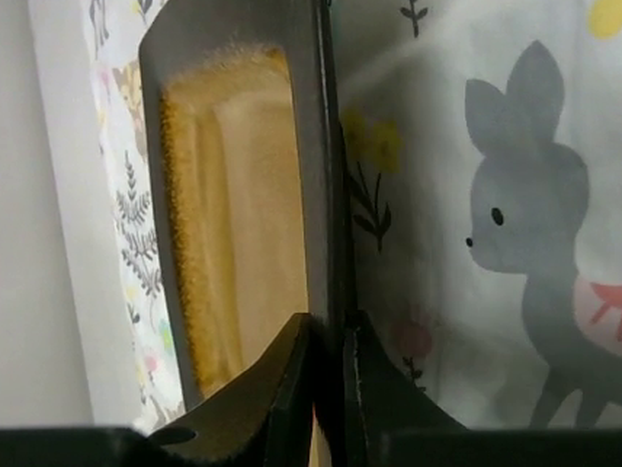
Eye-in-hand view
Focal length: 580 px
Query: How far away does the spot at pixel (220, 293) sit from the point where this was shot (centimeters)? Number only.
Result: 25.4
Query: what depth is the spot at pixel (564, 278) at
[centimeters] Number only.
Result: 11.2
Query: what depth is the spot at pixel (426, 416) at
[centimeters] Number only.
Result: 7.8
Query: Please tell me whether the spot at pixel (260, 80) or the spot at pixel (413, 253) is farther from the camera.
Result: spot at pixel (260, 80)
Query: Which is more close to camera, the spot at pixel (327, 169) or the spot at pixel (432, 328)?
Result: spot at pixel (327, 169)
